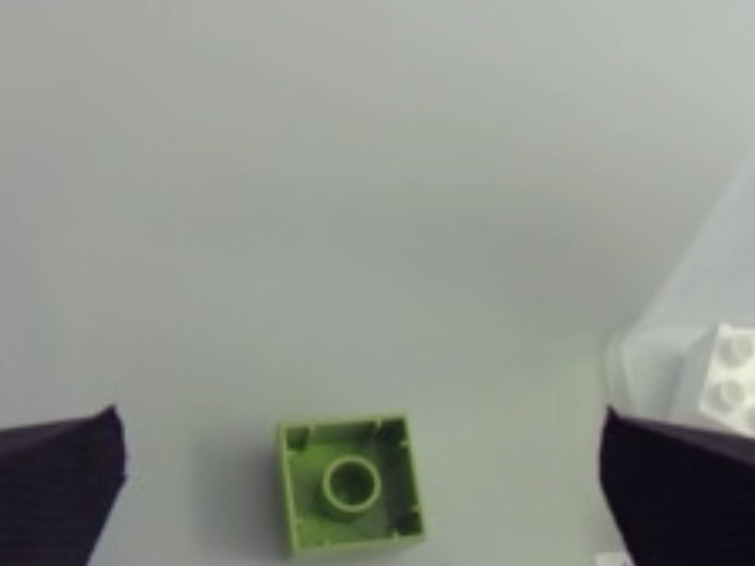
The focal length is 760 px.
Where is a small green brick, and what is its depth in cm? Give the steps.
Pixel: (348, 483)
Edge pixels: (285, 490), (415, 476)
Size in pixels = sqrt((415 - 285)**2 + (490 - 476)**2) = 131 px
Real size ~ 3.1 cm
Depth = focal length * real size / size in pixels = 760 * 3.1 / 131 = 18.0 cm
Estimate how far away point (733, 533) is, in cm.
7.0
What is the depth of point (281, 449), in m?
0.169
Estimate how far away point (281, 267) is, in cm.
22.0
